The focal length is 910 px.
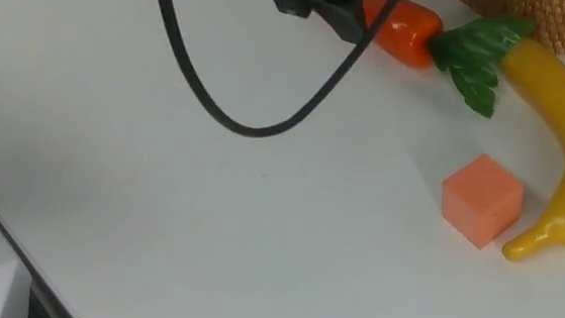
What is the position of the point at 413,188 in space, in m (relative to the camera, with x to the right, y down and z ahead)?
(0.083, 0.018, 0.582)

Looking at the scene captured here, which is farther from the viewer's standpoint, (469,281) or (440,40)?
(440,40)

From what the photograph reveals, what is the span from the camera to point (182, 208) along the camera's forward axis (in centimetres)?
59.9

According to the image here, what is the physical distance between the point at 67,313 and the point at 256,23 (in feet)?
0.860

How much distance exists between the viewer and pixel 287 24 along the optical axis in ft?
2.307

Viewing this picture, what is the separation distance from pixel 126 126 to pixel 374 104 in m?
0.169

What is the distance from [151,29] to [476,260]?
31.8 centimetres

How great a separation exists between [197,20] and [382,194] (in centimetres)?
22.3

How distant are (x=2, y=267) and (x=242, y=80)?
0.665ft

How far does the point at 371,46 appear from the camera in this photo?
67.6 centimetres

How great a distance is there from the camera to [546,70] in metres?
0.594

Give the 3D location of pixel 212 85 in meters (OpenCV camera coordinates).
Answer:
(-0.048, -0.051, 0.670)

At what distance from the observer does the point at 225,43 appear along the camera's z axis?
0.697m

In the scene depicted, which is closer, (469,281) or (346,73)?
(469,281)

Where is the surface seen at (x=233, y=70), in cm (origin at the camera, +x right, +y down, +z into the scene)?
(-3.4, -6.3, 67.7)

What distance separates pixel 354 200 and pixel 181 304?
0.125 metres

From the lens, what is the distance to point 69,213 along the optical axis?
610mm

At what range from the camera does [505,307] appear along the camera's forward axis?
0.515 meters

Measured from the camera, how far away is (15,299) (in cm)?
59.7

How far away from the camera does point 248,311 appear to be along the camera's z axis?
1.772 ft

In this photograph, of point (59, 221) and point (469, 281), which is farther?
point (59, 221)
